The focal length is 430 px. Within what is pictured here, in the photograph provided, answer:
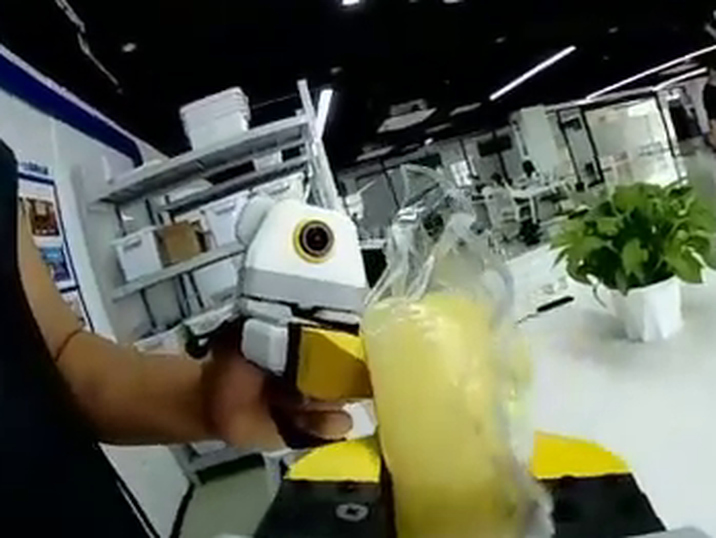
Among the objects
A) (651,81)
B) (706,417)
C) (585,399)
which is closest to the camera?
(706,417)

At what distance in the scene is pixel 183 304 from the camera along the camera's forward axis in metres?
3.365

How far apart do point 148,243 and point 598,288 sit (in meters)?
2.277

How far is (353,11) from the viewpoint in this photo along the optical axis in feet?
10.229

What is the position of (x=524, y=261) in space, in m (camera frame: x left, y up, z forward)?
(-0.703, 0.028, 1.745)

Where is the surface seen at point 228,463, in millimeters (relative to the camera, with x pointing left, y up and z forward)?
(942, -1303, 2672)

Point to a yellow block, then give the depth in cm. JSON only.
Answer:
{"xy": [442, 430], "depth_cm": 9.5}

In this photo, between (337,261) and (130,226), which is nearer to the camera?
(337,261)

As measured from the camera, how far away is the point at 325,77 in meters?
4.322

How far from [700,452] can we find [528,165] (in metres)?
5.607

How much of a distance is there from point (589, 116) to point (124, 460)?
6013mm

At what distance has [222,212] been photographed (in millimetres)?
2354

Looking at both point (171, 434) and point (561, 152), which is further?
point (561, 152)

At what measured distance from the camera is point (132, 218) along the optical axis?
3.075m

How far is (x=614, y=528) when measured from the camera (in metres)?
0.060

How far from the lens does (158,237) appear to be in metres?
2.365

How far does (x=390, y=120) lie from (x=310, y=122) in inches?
141.68

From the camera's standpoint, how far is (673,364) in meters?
0.610
